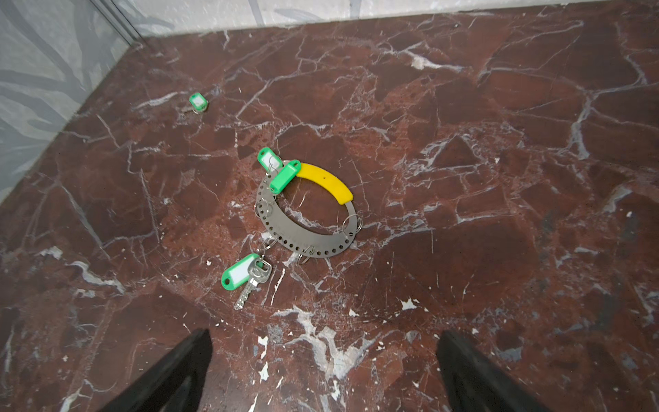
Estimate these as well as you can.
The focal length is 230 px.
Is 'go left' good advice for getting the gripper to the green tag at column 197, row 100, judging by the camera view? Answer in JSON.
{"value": "yes"}

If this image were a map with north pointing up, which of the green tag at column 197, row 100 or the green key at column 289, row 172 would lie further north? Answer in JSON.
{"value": "the green tag"}

